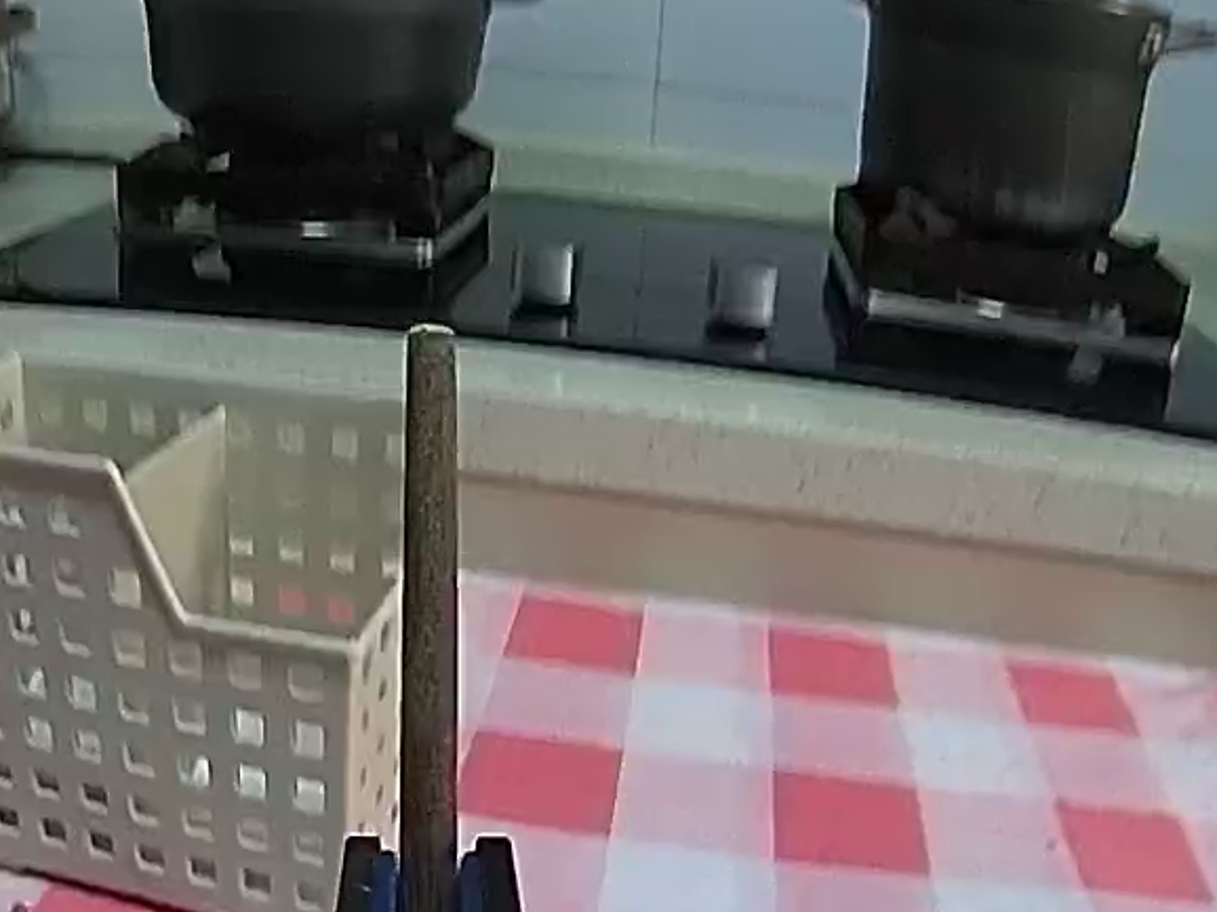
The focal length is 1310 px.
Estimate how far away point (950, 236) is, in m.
0.707
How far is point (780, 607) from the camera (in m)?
0.582
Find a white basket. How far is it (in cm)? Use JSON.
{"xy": [148, 592], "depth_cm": 33.0}
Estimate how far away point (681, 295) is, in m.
0.723
